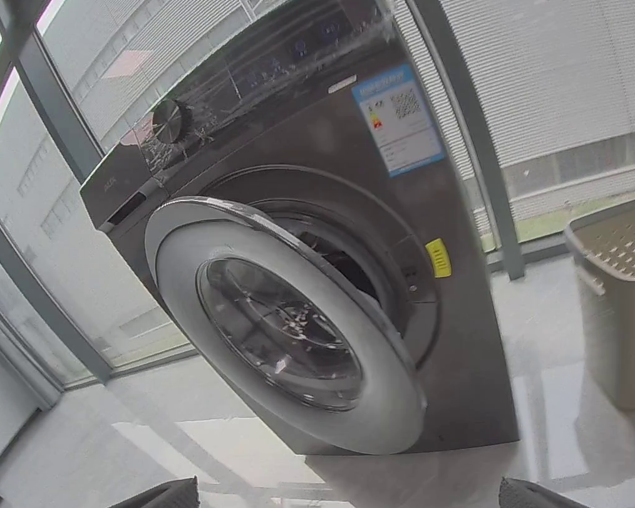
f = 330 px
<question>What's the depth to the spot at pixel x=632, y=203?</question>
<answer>0.507 m</answer>
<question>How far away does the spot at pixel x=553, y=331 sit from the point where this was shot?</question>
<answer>0.737 m</answer>
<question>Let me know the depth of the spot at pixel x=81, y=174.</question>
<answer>1.323 m</answer>
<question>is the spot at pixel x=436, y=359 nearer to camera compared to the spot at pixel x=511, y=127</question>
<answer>yes</answer>
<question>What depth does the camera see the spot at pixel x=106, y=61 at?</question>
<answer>1.208 m</answer>
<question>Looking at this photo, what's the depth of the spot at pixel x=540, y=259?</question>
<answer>1.023 m</answer>
